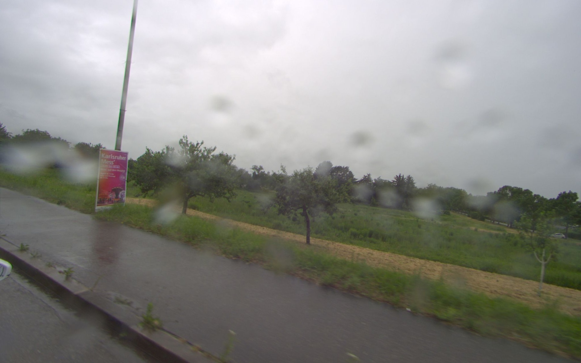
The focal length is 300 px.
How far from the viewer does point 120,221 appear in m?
7.08

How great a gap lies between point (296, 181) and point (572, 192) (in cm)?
9488

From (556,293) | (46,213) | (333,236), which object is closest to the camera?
(46,213)

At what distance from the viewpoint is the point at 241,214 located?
127 feet

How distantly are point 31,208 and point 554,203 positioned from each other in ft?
340

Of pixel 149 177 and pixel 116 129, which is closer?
pixel 116 129

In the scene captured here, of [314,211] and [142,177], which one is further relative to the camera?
[142,177]

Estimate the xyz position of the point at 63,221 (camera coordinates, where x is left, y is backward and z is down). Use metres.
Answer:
(5.00, -6.53, 0.67)

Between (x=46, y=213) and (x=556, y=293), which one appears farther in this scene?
(x=556, y=293)

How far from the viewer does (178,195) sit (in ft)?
77.6

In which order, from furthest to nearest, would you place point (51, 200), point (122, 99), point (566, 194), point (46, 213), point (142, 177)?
point (566, 194), point (142, 177), point (51, 200), point (122, 99), point (46, 213)

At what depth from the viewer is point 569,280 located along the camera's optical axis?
2114 centimetres

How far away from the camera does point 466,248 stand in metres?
30.1

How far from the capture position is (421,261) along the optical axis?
897 inches

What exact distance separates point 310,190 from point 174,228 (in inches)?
458

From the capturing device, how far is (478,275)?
64.9 ft

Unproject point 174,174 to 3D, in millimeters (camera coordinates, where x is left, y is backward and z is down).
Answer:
(8775, -22260, -1058)

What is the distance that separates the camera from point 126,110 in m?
8.08

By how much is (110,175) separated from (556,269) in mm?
28308

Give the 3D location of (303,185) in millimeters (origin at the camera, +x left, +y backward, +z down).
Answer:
(-654, -17289, -250)

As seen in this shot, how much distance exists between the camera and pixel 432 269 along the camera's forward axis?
1755cm

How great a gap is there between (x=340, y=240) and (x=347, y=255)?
13.4 m

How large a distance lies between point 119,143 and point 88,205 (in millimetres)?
1967
